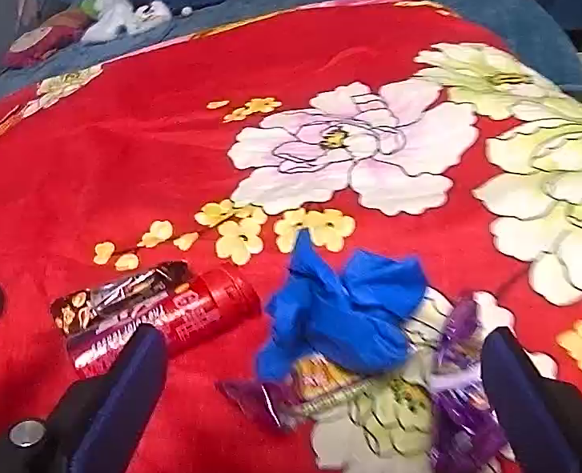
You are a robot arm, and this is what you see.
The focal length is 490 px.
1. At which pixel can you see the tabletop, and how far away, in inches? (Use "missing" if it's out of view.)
missing
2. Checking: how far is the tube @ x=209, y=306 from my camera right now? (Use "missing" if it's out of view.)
~8.9 inches
